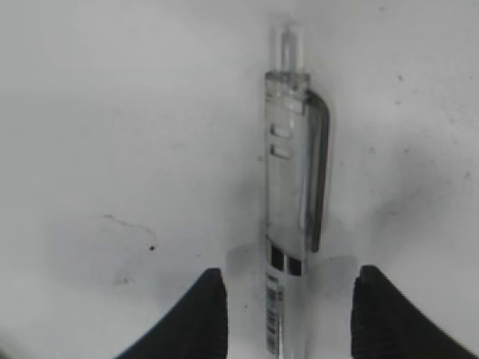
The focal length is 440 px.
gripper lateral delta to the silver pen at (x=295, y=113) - 0.2 centimetres to the right
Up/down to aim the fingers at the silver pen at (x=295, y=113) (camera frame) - up
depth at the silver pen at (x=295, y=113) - 10.3 centimetres
